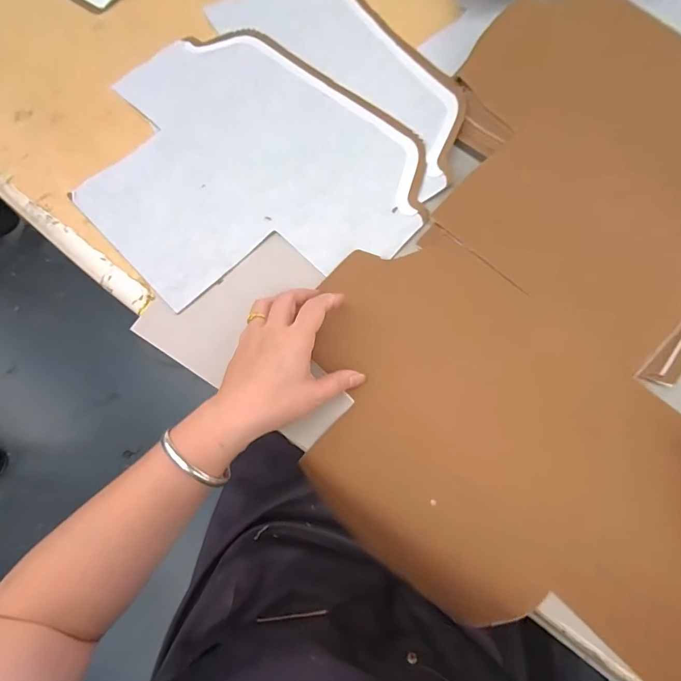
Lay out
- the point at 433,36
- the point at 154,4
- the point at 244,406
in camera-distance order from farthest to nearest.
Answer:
the point at 154,4, the point at 433,36, the point at 244,406

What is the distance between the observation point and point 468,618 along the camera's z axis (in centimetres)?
37.8

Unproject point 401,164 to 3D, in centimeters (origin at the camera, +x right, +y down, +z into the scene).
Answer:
(6.6, -18.8, 44.3)

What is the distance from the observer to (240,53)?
51.2cm

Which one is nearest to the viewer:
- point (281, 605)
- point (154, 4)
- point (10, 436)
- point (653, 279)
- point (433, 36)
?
point (653, 279)

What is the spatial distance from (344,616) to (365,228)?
0.37 meters

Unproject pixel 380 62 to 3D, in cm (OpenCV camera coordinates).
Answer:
(4.7, -32.6, 48.8)

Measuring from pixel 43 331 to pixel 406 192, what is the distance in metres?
1.27

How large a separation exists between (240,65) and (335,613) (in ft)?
2.00

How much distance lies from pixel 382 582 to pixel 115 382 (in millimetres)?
1015

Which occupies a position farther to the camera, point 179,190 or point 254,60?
point 254,60

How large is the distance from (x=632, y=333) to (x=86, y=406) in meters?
1.27

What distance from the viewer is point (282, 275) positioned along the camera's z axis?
412 millimetres

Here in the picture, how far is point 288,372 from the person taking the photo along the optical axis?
1.049 ft

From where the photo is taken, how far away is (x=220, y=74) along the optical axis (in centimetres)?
50.5

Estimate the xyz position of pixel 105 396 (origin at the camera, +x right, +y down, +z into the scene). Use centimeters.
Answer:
(-66.0, 15.7, 116.9)

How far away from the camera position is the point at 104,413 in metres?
1.15

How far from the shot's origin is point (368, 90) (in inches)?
18.85

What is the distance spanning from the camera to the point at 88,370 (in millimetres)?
1193

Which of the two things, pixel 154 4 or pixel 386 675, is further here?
pixel 154 4

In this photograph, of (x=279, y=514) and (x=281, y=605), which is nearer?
(x=281, y=605)

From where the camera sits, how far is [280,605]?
1.365ft

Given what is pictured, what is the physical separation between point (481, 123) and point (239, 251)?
0.28 m
